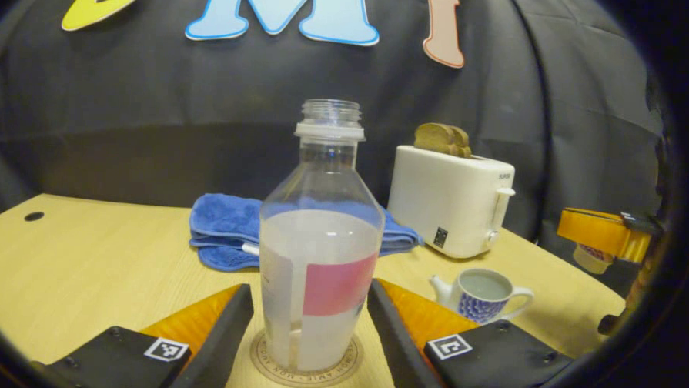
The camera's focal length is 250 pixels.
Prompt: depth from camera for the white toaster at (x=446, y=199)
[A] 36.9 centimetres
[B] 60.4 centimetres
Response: A

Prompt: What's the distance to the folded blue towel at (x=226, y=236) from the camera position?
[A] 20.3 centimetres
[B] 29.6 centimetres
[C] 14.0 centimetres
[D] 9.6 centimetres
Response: B

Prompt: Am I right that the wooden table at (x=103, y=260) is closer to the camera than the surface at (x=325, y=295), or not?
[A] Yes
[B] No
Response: B

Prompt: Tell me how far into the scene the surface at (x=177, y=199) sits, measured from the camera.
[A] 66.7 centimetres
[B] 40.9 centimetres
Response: B

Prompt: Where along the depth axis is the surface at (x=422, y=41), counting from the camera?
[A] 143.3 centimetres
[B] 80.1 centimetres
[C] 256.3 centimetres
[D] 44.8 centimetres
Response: D

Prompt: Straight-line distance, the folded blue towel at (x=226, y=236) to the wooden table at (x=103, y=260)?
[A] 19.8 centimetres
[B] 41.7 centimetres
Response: A

